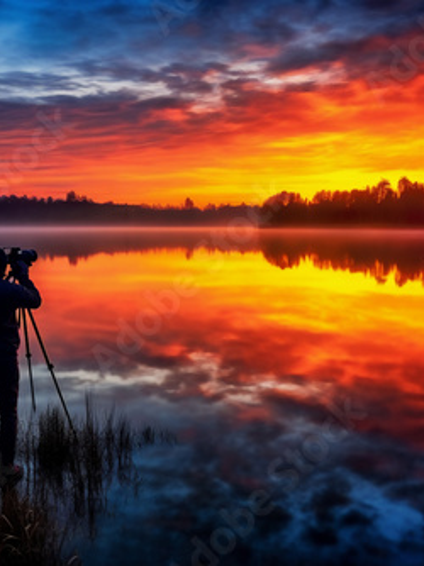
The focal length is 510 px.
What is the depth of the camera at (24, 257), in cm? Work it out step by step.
Edges: (6, 256), (37, 257)
Physical size ≈ 38.8 cm
Size in the image = sqrt((37 - 6)^2 + (257 - 256)^2) = 31 px
Depth = focal length * physical size / size in the image = 510 * 38.8 / 31 = 638.3 cm
